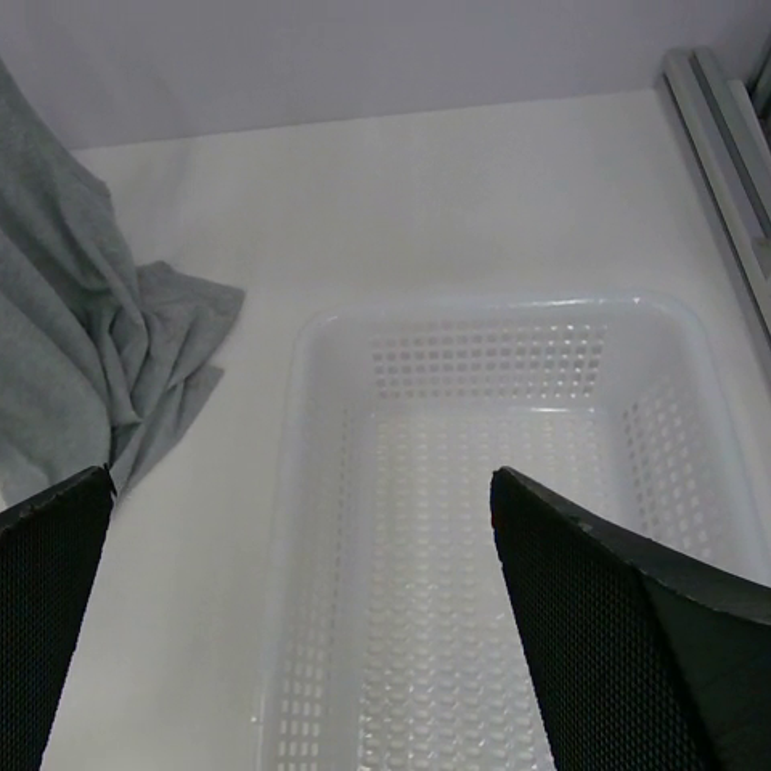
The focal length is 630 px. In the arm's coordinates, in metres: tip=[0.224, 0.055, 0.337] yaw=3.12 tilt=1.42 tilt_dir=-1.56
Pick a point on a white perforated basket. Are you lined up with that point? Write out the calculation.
White perforated basket: at (395, 665)
Going straight down, the gripper lands at: (395, 666)
Gap right in the image ≈ 0.000 m
Gap up in the image ≈ 0.000 m
Image right, in the arm's axes = (cos(yaw), sin(yaw)) = (cos(3.12), sin(3.12)) = (-1.000, 0.022)
Image up, in the arm's axes = (-sin(yaw), cos(yaw)) = (-0.022, -1.000)
Move = gap right × image right + gap up × image up = 0.000 × (-1.000, 0.022) + 0.000 × (-0.022, -1.000) = (0.000, 0.000) m
New position = tip + move = (0.224, 0.055) + (0.000, 0.000) = (0.224, 0.055) m
Length of the move = √(0.000² + 0.000²) = 0.000 m
Lined up (within 0.02 m)? 0.000 < 0.02, so yes
